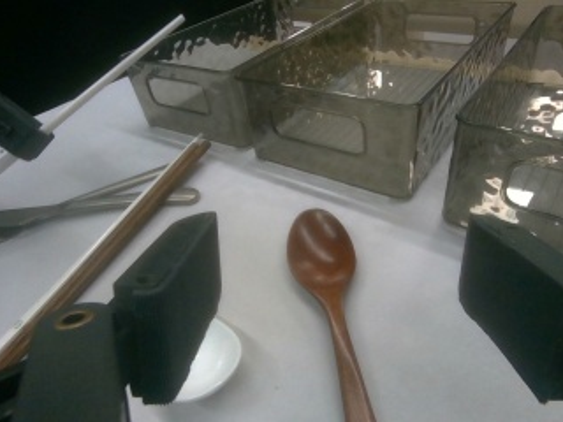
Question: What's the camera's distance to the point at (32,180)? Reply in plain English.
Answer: The point at (32,180) is at a depth of 0.383 metres.

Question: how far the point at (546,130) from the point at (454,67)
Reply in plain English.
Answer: The point at (546,130) and the point at (454,67) sit about 0.128 metres from each other.

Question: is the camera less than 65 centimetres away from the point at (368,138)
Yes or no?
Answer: Yes

